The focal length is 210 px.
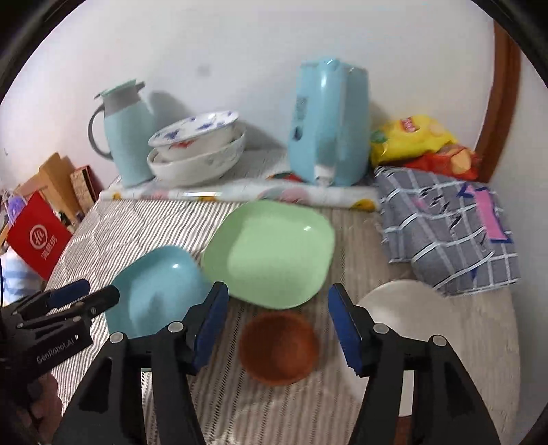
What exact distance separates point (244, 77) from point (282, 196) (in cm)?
27.5

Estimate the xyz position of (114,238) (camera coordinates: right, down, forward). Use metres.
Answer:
(-0.303, 0.009, 0.300)

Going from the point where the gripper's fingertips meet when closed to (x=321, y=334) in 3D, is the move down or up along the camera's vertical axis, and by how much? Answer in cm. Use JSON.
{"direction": "down", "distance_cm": 6.7}

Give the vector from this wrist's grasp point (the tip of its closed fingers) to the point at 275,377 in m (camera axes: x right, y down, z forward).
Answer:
(-0.004, 0.091, 0.025)

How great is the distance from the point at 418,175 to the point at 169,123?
1.774ft

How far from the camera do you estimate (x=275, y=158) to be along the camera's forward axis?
0.419m

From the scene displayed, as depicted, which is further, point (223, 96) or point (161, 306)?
point (223, 96)

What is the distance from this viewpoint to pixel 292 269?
0.816 ft

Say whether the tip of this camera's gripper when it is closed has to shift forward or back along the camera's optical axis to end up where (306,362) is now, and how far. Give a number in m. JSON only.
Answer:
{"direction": "forward", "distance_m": 0.034}

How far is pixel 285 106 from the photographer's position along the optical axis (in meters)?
0.380

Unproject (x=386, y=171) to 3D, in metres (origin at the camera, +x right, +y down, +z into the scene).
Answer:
(0.152, -0.087, 0.259)

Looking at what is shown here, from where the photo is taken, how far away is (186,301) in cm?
21.1

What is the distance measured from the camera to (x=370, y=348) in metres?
0.066

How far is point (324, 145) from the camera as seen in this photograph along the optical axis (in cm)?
23.4

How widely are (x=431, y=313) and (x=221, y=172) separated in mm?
355

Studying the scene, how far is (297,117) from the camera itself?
11.31 inches

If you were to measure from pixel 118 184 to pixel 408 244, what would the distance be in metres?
0.608

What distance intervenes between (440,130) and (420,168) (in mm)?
90

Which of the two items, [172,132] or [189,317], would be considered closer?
[189,317]

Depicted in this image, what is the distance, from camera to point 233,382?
16.6cm

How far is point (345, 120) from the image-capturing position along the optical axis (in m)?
0.253

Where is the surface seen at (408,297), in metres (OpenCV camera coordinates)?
(0.121, 0.060, 0.163)

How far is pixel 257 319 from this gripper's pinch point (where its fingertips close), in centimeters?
7.3

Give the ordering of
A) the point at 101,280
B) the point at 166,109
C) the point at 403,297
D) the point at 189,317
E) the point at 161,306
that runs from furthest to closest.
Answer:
the point at 166,109 → the point at 101,280 → the point at 161,306 → the point at 403,297 → the point at 189,317

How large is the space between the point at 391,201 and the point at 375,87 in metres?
0.268

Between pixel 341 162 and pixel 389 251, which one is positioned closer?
pixel 389 251

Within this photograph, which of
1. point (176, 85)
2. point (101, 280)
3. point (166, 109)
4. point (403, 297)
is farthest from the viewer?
point (166, 109)
